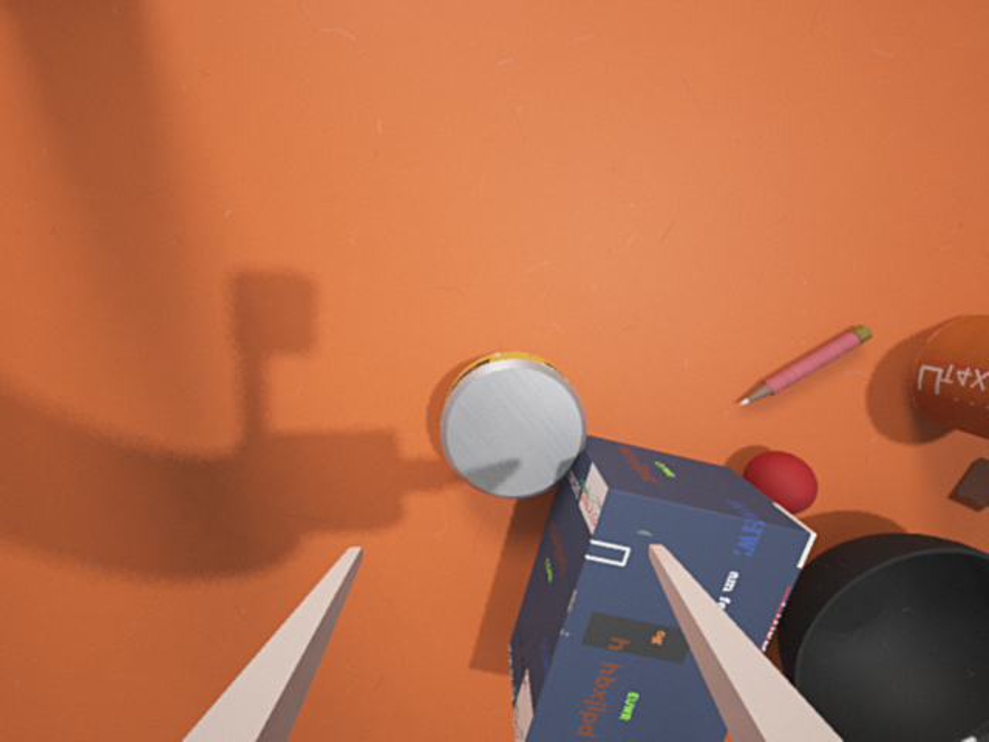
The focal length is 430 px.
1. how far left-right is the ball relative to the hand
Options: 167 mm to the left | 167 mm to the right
167 mm to the right
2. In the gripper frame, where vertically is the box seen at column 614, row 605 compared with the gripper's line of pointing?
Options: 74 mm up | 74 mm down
74 mm down
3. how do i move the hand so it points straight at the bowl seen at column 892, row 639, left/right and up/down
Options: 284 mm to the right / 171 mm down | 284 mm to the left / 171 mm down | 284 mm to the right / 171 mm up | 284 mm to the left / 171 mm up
284 mm to the right / 171 mm down
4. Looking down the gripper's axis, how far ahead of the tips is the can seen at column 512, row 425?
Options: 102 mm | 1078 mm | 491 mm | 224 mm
102 mm
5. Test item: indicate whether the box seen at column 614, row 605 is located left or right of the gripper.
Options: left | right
right
